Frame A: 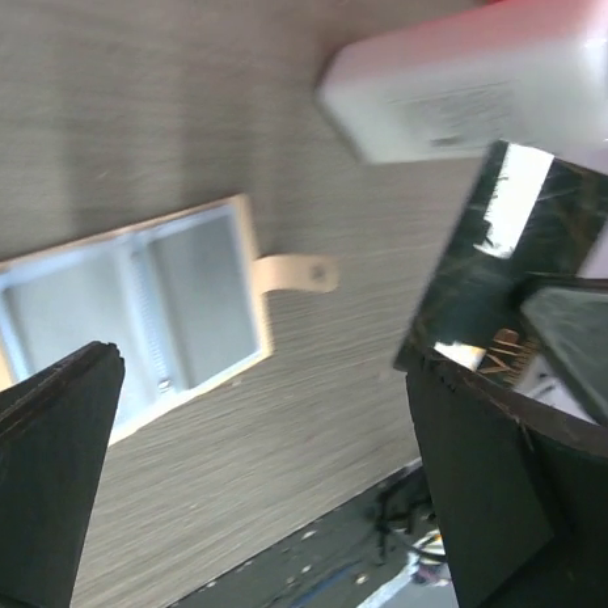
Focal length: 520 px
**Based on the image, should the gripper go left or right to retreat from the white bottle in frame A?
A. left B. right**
A

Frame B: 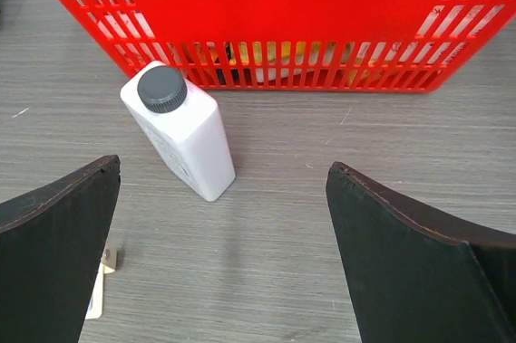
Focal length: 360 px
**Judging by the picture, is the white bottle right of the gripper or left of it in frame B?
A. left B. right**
A

